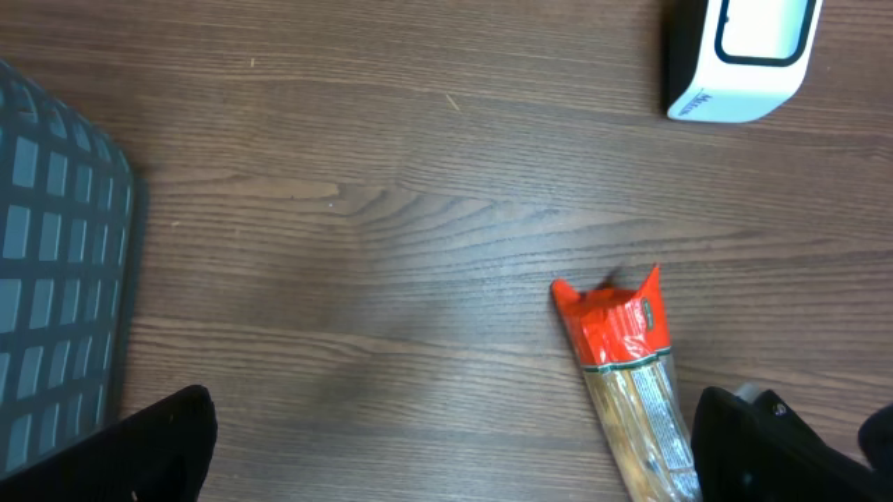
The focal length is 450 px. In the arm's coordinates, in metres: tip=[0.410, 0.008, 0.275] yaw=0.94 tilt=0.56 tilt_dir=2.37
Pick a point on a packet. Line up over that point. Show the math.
Packet: pixel (616, 321)
Where the gripper would land: (417, 327)
Offset right in the picture ≈ 0.149 m
Offset up in the picture ≈ 0.008 m
Picture right, in the arm's axes = (cos(yaw), sin(yaw)) = (cos(0.94), sin(0.94)) = (0.590, 0.808)
Picture up, in the arm's axes = (-sin(yaw), cos(yaw)) = (-0.808, 0.590)
Move = offset right × picture right + offset up × picture up = 0.149 × (0.590, 0.808) + 0.008 × (-0.808, 0.590) = (0.081, 0.125) m
New position = tip + move = (0.410, 0.008) + (0.081, 0.125) = (0.491, 0.133) m
Length of the move = √(0.081² + 0.125²) = 0.149 m
Lined up before moving (within 0.02 m)? 0.149 ≥ 0.02, so no
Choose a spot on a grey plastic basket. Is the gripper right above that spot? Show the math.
Grey plastic basket: pixel (70, 188)
Where the gripper would land: (417, 327)
Offset right in the picture ≈ -0.213 m
Offset up in the picture ≈ 0.088 m
Picture right, in the arm's axes = (cos(yaw), sin(yaw)) = (cos(0.94), sin(0.94)) = (0.590, 0.808)
Picture up, in the arm's axes = (-sin(yaw), cos(yaw)) = (-0.808, 0.590)
Move = offset right × picture right + offset up × picture up = -0.213 × (0.590, 0.808) + 0.088 × (-0.808, 0.590) = (-0.197, -0.120) m
New position = tip + move = (0.410, 0.008) + (-0.197, -0.120) = (0.213, -0.112) m
Length of the move = √((-0.197)² + (-0.120)²) = 0.231 m
Lined up (within 0.02 m)? 0.231 ≥ 0.02, so no
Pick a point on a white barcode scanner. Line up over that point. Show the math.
White barcode scanner: pixel (740, 39)
Where the gripper would land: (417, 327)
Offset right in the picture ≈ 0.243 m
Offset up in the picture ≈ 0.223 m
Picture right, in the arm's axes = (cos(yaw), sin(yaw)) = (cos(0.94), sin(0.94)) = (0.590, 0.808)
Picture up, in the arm's axes = (-sin(yaw), cos(yaw)) = (-0.808, 0.590)
Move = offset right × picture right + offset up × picture up = 0.243 × (0.590, 0.808) + 0.223 × (-0.808, 0.590) = (-0.037, 0.328) m
New position = tip + move = (0.410, 0.008) + (-0.037, 0.328) = (0.373, 0.336) m
Length of the move = √((-0.037)² + 0.328²) = 0.330 m
Lined up before moving (within 0.02 m)? 0.330 ≥ 0.02, so no
